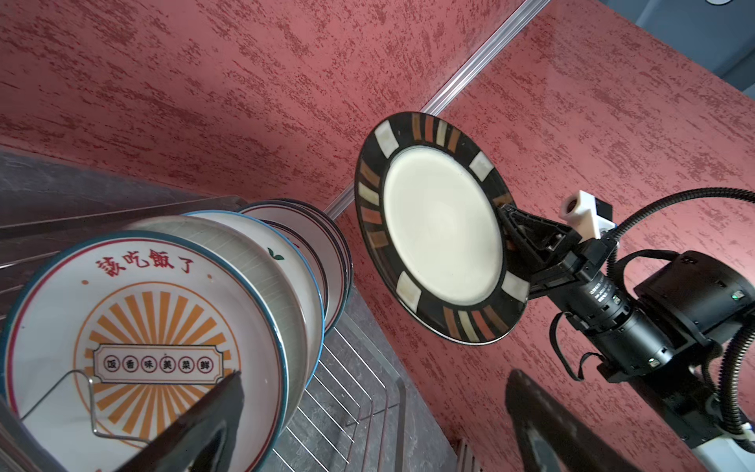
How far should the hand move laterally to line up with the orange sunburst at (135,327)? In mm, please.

left: 178 mm

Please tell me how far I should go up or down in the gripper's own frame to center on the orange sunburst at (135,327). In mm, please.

down: 60 mm

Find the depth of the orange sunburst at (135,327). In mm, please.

199 mm

